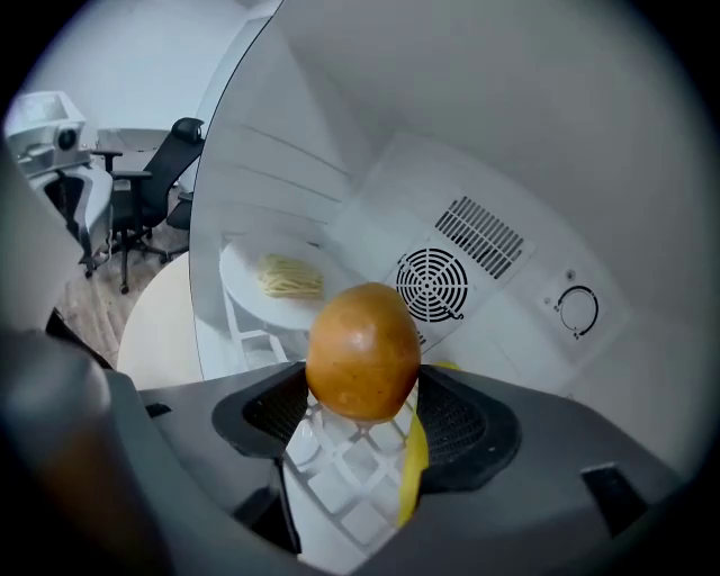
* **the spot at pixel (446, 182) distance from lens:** 16.2 centimetres
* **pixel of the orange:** (361, 351)
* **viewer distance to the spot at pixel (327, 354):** 7.6 centimetres
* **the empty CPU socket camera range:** Not in this picture
